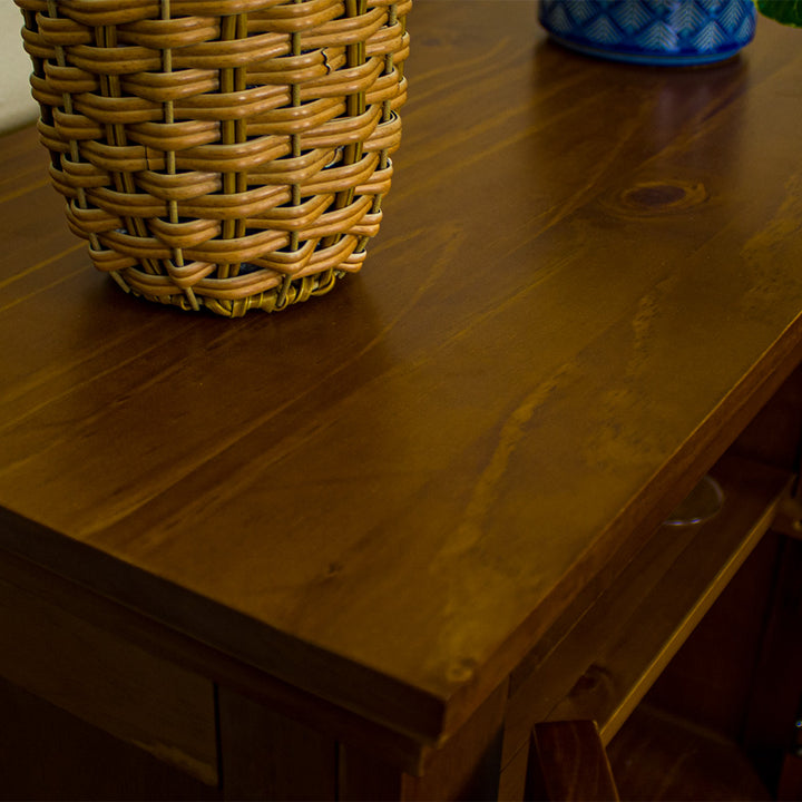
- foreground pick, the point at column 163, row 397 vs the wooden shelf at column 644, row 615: the point at column 163, row 397
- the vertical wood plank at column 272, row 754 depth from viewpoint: 78.7 centimetres
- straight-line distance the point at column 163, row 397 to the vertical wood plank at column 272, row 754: 18.0 centimetres
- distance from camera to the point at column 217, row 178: 83.4 centimetres
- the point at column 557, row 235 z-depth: 101.0 centimetres
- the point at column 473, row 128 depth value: 117.8 centimetres
